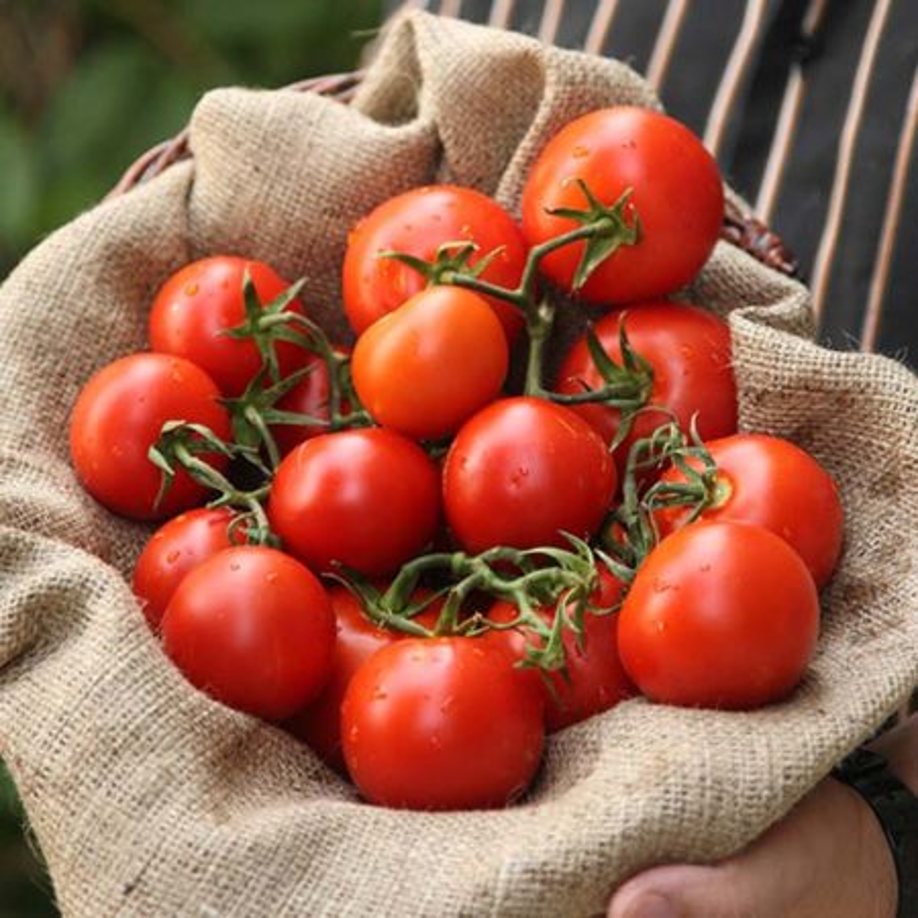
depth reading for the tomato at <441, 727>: 850 mm
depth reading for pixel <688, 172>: 953 mm
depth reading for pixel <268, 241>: 1029 mm
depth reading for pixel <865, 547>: 924 mm
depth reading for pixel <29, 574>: 891 mm
